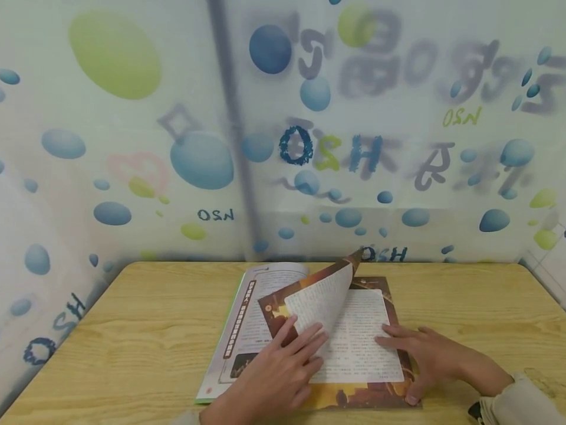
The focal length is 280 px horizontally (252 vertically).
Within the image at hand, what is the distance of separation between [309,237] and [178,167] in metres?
0.324

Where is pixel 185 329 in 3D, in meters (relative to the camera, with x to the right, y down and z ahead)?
(-0.186, 0.249, 0.572)

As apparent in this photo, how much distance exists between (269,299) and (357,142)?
0.336 meters

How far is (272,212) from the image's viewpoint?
650 millimetres

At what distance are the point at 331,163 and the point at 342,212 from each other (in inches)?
5.09

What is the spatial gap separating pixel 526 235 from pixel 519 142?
0.853 feet

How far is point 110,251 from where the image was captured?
2.273 feet

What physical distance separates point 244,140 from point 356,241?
1.166 ft

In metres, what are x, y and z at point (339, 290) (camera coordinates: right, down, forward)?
(0.109, 0.166, 0.532)

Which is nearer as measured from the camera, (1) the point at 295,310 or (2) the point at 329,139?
(1) the point at 295,310

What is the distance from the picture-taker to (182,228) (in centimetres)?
67.8

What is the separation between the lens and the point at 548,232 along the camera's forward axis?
56.0cm

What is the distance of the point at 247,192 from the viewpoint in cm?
60.3

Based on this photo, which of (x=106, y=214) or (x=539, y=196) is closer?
(x=539, y=196)

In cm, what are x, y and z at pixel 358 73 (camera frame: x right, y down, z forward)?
(12.3, -25.0, 44.2)

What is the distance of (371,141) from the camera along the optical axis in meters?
0.491

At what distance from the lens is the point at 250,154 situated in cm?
54.6

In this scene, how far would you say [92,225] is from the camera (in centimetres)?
65.3

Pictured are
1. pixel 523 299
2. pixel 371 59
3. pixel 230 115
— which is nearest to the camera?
pixel 371 59

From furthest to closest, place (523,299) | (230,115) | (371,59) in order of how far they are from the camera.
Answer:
(523,299) > (230,115) > (371,59)

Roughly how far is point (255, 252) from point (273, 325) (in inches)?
11.69

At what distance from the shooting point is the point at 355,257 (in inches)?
22.87

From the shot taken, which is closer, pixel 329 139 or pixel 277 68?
pixel 277 68
